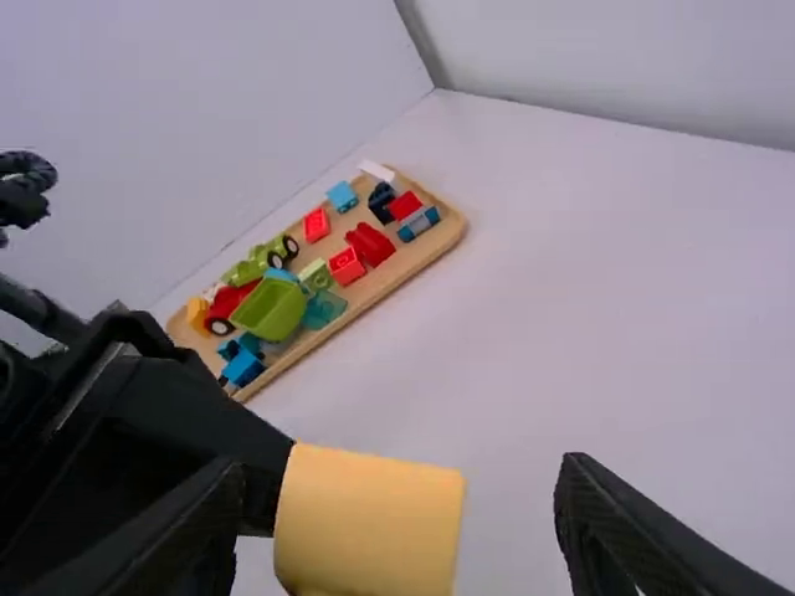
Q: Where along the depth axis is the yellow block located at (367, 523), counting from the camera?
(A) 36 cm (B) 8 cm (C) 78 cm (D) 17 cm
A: B
